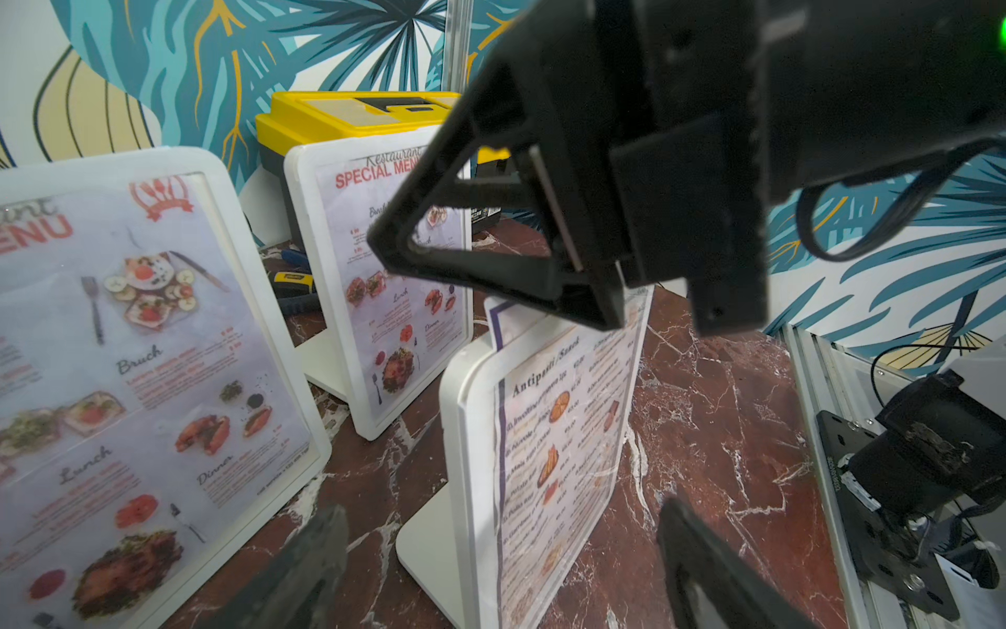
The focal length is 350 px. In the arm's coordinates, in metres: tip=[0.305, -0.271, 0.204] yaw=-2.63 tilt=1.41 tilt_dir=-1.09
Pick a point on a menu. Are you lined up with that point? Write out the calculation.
Menu: at (152, 422)
Spot straight below the gripper: (463, 617)
Offset right in the picture ≈ -0.166 m
Offset up in the picture ≈ 0.067 m
Picture right, in the arm's axes = (cos(yaw), sin(yaw)) = (cos(-2.63), sin(-2.63)) = (-0.872, -0.490)
Picture up, in the arm's axes = (-sin(yaw), cos(yaw)) = (0.490, -0.872)
Move = offset right × picture right + offset up × picture up = -0.166 × (-0.872, -0.490) + 0.067 × (0.490, -0.872) = (0.178, 0.023) m
New position = tip + move = (0.305, -0.271) + (0.178, 0.023) = (0.483, -0.248) m
Distance to move = √(0.178² + 0.023²) = 0.179 m
Lined up (within 0.02 m)? 0.179 ≥ 0.02, so no
